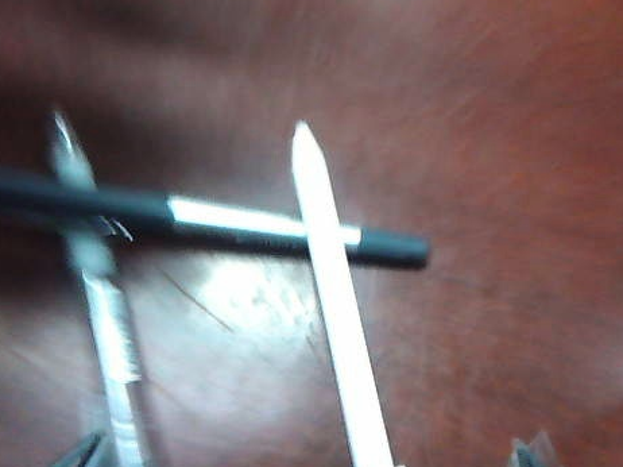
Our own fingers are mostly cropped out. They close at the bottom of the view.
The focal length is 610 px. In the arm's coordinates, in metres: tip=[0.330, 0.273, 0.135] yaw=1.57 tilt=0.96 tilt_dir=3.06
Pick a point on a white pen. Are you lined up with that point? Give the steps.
White pen: pixel (345, 324)
Going straight down, the gripper lands at: (302, 464)
Gap right in the picture ≈ 0.011 m
Gap up in the picture ≈ 0.039 m
Picture right, in the arm's axes = (cos(yaw), sin(yaw)) = (cos(1.57), sin(1.57)) = (0.001, 1.000)
Picture up, in the arm's axes = (-sin(yaw), cos(yaw)) = (-1.000, 0.001)
Move = gap right · picture right + gap up · picture up = 0.011 · (0.001, 1.000) + 0.039 · (-1.000, 0.001) = (-0.039, 0.011) m
Goal = tip + move = (0.330, 0.273) + (-0.039, 0.011) = (0.291, 0.284) m
Distance to move = √((-0.039)² + 0.011²) = 0.041 m
Lined up (within 0.02 m)? 0.041 ≥ 0.02, so no
